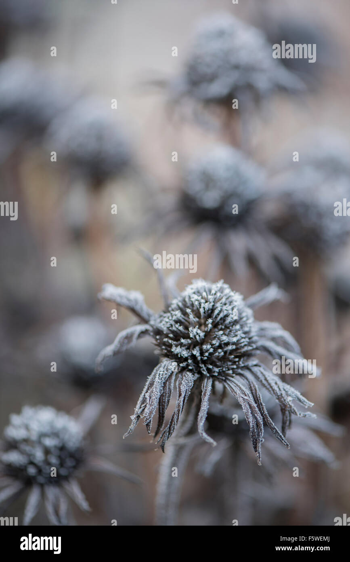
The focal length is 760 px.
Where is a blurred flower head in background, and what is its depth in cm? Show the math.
Pixel: (231, 64)
Edge pixels: (188, 57), (301, 83)
Size in pixels = √((301 - 188)² + (83 - 57)²) = 116 px
Physical size ≈ 5.2 cm
Distance = focal length × physical size / size in pixels = 760 × 5.2 / 116 = 34.1 cm
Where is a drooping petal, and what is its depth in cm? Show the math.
Pixel: (248, 413)
Edge pixels: (235, 379), (260, 463)
Size in pixels = √((260 - 235)² + (463 - 379)²) = 88 px
Physical size ≈ 2.5 cm
Distance = focal length × physical size / size in pixels = 760 × 2.5 / 88 = 21.6 cm
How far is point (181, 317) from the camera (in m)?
0.235
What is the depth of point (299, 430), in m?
0.275
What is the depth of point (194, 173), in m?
0.345
